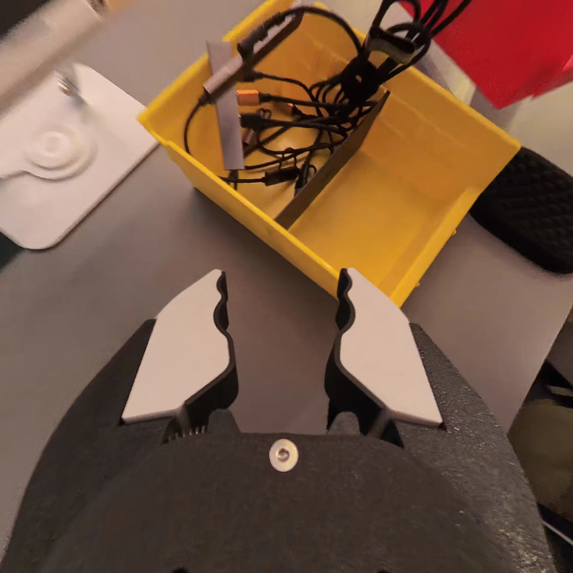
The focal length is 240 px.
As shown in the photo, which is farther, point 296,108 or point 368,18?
point 368,18

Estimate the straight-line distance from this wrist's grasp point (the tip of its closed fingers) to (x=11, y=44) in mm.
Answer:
248

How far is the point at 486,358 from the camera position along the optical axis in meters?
0.293

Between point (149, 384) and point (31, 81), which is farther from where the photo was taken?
point (31, 81)

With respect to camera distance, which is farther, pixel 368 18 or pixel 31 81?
pixel 368 18

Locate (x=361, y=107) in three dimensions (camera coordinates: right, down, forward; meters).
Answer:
(0.081, -0.192, 0.258)

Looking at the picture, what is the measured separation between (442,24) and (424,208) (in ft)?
0.598

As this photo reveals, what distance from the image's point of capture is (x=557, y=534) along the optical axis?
26.3cm

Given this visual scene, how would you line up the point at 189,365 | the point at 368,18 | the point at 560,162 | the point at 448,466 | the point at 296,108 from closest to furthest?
the point at 448,466 → the point at 189,365 → the point at 296,108 → the point at 560,162 → the point at 368,18

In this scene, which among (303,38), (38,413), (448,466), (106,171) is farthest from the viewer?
(106,171)

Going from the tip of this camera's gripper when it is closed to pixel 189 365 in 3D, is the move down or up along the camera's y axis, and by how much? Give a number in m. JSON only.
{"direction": "down", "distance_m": 0.032}

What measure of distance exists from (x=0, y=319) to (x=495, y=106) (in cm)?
58.2

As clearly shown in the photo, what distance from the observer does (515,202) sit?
308 mm

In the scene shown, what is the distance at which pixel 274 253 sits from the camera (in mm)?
299

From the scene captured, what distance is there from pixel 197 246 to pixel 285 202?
124mm

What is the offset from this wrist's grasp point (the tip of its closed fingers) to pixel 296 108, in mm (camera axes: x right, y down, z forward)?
(14, -230, 178)

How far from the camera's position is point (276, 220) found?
0.740ft

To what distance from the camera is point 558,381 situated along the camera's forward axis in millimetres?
436

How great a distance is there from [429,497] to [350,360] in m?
0.035

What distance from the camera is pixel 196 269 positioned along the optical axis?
0.949ft

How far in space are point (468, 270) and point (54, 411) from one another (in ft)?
1.663

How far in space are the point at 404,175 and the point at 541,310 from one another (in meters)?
0.246

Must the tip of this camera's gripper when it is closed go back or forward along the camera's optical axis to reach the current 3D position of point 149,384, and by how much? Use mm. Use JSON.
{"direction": "back", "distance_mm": 77}

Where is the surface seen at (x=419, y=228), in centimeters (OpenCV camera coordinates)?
(17.4, -7.6, 31.5)

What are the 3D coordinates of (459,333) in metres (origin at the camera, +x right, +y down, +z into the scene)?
(0.213, 0.058, 0.296)

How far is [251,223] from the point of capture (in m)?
0.256

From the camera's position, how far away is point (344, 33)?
242 mm
